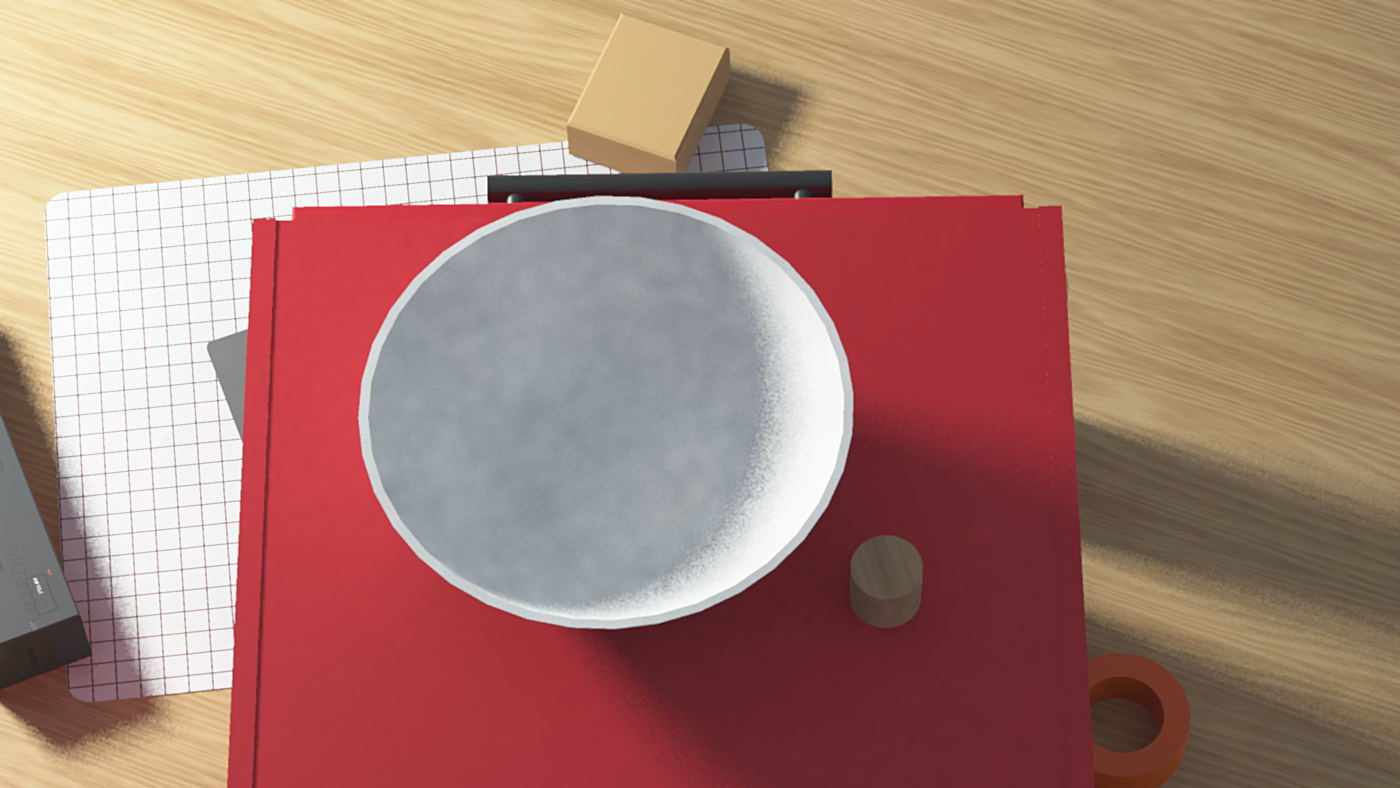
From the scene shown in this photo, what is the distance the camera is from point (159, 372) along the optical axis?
6.026ft

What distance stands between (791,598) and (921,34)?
50.8 cm

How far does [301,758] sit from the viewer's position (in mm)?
1431

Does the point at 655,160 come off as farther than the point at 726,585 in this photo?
Yes

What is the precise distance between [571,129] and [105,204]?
0.636 feet

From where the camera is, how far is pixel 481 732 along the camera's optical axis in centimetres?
143.5

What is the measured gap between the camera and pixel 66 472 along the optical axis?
5.955ft

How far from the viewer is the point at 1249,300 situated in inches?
72.69

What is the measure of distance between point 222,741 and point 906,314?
38.9cm

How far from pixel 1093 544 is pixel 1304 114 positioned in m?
0.220

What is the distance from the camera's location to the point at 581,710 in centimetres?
143.8

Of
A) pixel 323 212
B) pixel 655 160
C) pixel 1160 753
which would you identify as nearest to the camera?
pixel 323 212

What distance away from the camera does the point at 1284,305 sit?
1845 millimetres

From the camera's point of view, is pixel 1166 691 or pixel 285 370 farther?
pixel 1166 691

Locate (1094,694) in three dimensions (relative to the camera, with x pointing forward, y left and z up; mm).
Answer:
(1751, -151, -115)

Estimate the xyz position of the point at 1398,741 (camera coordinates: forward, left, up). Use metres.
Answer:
(1.750, -0.267, -0.133)

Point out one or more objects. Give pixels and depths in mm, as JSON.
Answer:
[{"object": "block", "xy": [648, 99], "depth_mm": 1868}]

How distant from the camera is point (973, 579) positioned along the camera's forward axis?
4.785ft
